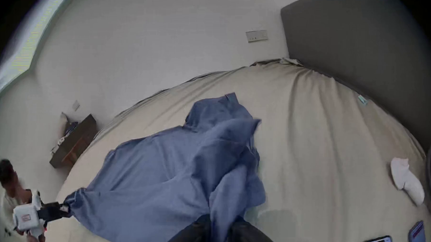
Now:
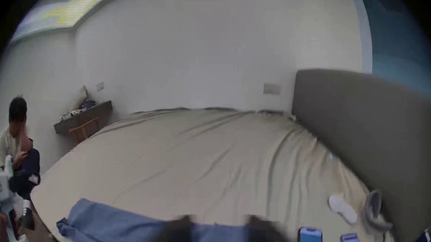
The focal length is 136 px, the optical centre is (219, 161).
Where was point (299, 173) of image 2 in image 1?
[337, 130]
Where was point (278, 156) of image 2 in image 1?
[296, 108]
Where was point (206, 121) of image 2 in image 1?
[188, 94]
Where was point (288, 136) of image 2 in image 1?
[297, 81]
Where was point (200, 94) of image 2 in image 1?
[176, 68]
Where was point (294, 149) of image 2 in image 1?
[314, 95]
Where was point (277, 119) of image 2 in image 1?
[275, 67]
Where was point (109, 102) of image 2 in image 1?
[90, 116]
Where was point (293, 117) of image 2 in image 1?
[294, 62]
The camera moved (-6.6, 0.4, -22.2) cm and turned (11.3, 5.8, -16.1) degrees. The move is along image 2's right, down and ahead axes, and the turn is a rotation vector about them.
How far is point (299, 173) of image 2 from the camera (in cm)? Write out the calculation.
Match in image 1: (337, 130)
Lens distortion: too large to triangulate
Depth ≈ 49.9 cm
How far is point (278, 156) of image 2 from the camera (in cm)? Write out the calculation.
Match in image 1: (296, 108)
Lens distortion: too large to triangulate
Depth ≈ 60.3 cm
